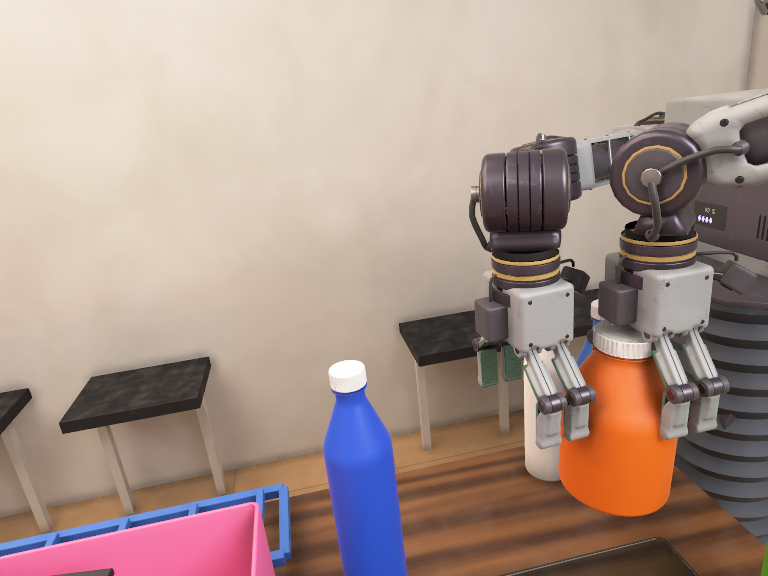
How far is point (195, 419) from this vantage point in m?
1.934

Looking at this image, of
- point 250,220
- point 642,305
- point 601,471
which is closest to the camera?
point 642,305

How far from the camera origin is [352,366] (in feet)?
1.593

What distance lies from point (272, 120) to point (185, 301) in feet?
2.226

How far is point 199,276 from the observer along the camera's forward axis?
177.3cm

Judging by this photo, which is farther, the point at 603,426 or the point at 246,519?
the point at 246,519

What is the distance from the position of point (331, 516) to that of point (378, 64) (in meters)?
1.408

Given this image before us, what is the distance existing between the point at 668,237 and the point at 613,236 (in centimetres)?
172.1

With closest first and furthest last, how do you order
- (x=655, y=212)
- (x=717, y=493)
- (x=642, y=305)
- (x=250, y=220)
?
1. (x=655, y=212)
2. (x=642, y=305)
3. (x=717, y=493)
4. (x=250, y=220)

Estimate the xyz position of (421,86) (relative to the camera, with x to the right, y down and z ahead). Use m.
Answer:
(0.124, -0.665, 1.720)

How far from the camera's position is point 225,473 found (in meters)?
2.010

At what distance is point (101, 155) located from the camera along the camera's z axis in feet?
5.253

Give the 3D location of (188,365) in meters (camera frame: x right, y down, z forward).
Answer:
(-0.681, 0.270, 1.814)

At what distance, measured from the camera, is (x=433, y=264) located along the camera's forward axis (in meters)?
1.925

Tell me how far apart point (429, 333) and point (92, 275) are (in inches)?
45.08

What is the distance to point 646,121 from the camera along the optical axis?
39.60 inches

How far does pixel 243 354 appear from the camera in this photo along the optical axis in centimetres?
189.1

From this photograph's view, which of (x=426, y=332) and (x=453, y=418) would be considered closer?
(x=426, y=332)

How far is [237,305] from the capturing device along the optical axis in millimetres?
1830

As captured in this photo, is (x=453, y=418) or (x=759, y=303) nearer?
(x=759, y=303)

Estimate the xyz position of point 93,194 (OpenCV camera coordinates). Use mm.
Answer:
(-909, -293, 1631)

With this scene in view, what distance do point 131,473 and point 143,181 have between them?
109.2 centimetres

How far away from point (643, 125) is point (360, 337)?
124.2 centimetres
